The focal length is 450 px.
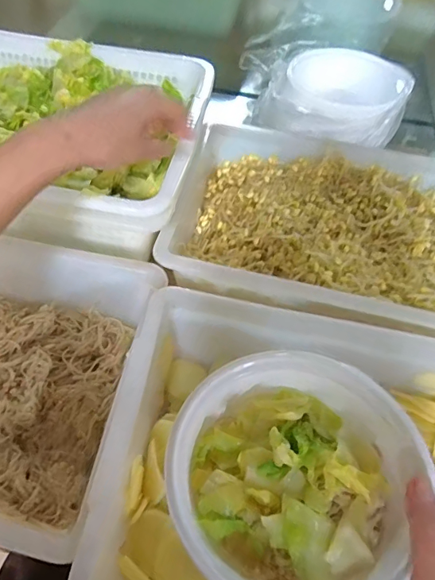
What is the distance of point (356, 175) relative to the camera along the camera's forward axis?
1.982 feet

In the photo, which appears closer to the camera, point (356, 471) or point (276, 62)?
point (356, 471)

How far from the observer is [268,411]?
325 millimetres

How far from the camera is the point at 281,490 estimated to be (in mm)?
293

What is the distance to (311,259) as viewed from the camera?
519 millimetres

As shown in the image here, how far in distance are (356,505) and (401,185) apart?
17.28 inches

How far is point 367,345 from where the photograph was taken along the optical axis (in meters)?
0.46

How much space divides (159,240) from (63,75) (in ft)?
0.94

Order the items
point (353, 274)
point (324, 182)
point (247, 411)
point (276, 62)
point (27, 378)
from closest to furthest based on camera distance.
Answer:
1. point (247, 411)
2. point (27, 378)
3. point (353, 274)
4. point (324, 182)
5. point (276, 62)

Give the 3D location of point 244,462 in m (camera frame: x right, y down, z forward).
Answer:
(0.016, 0.117, 0.301)

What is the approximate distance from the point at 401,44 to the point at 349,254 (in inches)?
25.50

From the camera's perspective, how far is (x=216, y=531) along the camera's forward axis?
27.7 centimetres

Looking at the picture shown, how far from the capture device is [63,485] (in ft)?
1.23

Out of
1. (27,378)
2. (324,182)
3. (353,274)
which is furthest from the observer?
(324,182)

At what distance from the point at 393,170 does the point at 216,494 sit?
0.49 metres

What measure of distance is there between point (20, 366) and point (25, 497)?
12.6 centimetres

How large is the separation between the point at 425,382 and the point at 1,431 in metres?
0.41

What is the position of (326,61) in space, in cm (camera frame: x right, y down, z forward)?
(14.8, -32.1, 66.9)

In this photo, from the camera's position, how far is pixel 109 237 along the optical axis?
0.48m

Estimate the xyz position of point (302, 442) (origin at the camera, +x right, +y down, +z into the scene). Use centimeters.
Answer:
(5.5, 10.3, 30.6)

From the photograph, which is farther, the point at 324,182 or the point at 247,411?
the point at 324,182

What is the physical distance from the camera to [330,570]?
0.28 metres

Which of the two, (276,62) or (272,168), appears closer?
(272,168)
